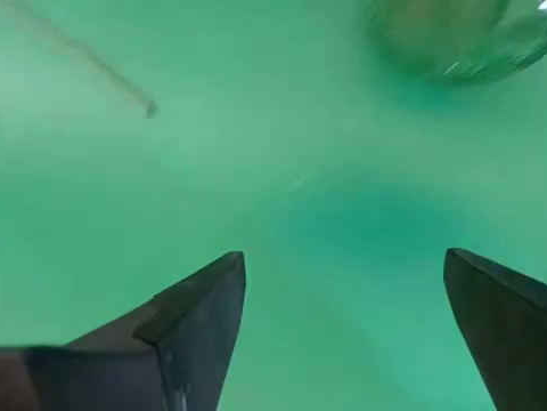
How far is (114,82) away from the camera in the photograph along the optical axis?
0.20 metres

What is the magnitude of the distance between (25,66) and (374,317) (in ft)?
0.76

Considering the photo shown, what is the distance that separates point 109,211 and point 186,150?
0.185 ft

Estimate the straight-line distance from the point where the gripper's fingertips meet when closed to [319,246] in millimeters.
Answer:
78

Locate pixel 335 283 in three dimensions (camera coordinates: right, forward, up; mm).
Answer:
(32, 186, -39)

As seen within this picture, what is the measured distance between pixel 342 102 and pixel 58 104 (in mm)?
154

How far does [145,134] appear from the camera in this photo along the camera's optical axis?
201 mm

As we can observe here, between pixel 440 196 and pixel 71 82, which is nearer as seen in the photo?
pixel 440 196

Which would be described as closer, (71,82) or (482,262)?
(482,262)

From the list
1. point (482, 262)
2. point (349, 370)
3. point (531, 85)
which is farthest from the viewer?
point (349, 370)

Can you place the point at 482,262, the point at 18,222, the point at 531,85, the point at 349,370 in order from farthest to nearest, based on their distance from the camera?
the point at 18,222 > the point at 349,370 > the point at 531,85 > the point at 482,262

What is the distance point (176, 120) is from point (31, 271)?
126 millimetres

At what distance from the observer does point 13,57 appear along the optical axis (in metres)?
0.21

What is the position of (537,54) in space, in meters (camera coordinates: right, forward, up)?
(0.116, 0.151, 0.066)

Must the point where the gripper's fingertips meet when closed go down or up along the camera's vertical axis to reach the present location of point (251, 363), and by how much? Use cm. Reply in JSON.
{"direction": "down", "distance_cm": 6.7}

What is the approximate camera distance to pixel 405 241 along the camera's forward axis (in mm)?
176

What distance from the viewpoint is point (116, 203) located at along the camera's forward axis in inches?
8.24

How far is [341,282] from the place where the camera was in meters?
0.18

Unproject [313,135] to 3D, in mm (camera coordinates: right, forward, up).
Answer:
(20, 180, 34)

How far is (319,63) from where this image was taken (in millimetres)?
176

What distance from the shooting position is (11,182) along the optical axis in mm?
223

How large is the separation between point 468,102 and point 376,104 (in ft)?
0.14

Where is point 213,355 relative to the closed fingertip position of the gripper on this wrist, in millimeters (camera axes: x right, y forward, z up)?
(-34, -18, -18)

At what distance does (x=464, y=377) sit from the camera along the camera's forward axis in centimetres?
17.5

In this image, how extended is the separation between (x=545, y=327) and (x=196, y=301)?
2.60 inches

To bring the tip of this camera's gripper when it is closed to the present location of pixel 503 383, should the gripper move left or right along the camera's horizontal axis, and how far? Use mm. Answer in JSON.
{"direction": "right", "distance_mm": 30}

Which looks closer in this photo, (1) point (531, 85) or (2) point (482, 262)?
(2) point (482, 262)
